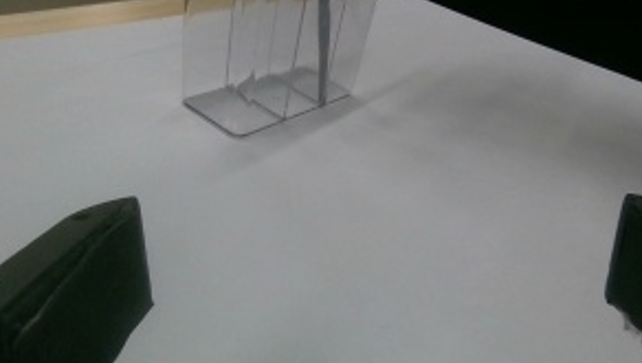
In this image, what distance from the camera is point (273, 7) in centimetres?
26.2

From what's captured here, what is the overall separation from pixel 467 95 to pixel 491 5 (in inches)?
32.67

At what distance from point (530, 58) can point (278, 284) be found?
482 mm

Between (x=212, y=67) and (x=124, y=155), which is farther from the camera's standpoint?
(x=212, y=67)

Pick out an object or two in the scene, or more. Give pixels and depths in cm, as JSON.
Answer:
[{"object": "box", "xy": [238, 51], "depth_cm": 27.2}]

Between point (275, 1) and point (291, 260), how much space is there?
0.461ft

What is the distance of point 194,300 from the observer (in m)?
0.197

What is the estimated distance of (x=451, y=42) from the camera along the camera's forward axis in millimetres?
547

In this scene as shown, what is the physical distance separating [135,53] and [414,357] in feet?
0.991

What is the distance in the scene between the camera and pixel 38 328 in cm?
6.1

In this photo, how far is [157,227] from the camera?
0.739 ft

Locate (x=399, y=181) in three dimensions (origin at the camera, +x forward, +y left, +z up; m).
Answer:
(0.298, -0.049, 0.000)

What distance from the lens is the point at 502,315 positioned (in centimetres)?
22.4

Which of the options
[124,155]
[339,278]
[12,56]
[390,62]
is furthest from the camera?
[390,62]

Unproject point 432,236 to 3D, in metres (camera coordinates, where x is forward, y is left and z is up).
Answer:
(0.261, -0.061, -0.030)

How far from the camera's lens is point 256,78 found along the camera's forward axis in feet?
0.922

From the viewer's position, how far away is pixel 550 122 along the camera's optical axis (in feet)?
1.384

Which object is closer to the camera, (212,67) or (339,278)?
(339,278)
